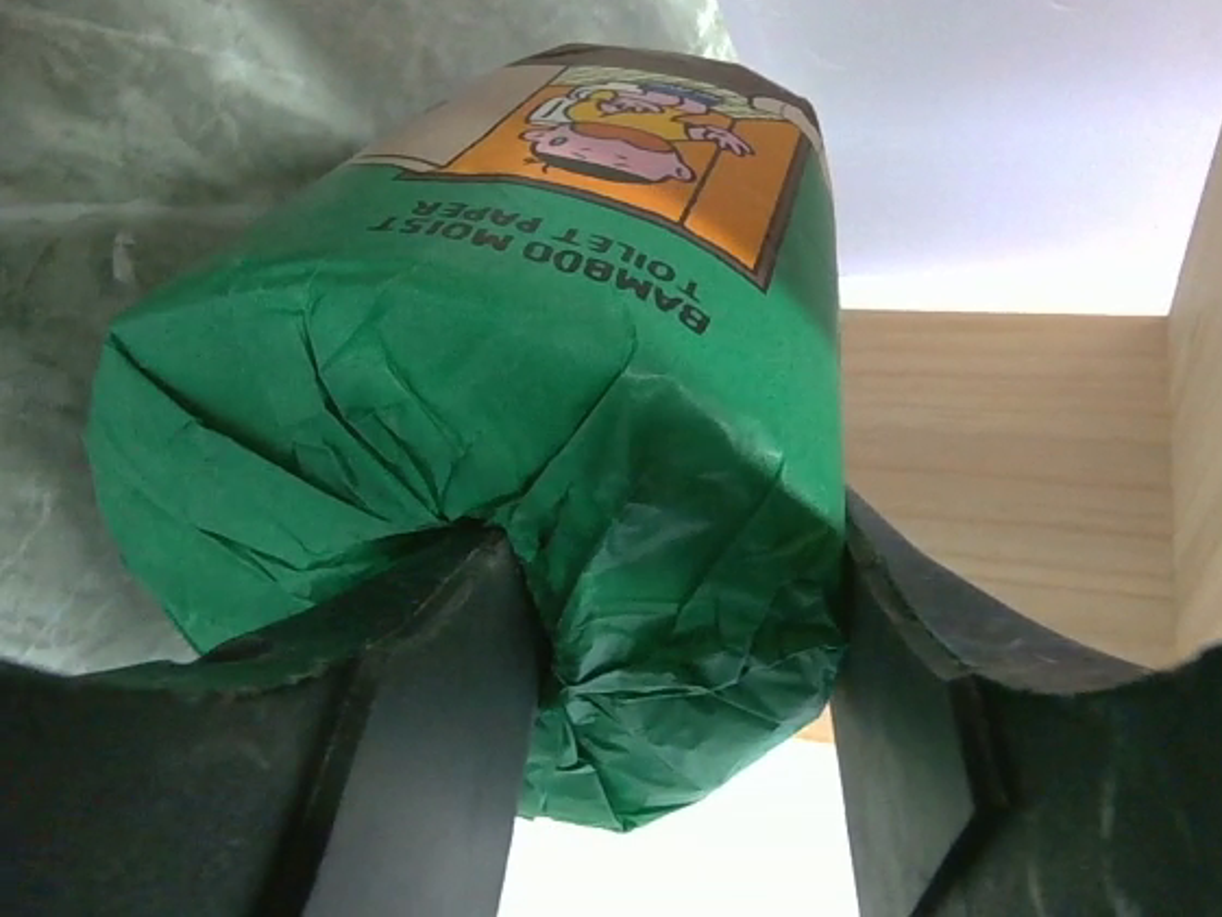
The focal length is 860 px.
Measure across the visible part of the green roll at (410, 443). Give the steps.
True span ~ 10.3 cm
Edge pixels: (88, 453), (839, 432)
Span in pixels = sqrt((839 - 88)**2 + (453 - 432)**2) = 751 px
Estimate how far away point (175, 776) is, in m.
0.050
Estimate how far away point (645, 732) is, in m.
0.121
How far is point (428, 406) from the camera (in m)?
0.102
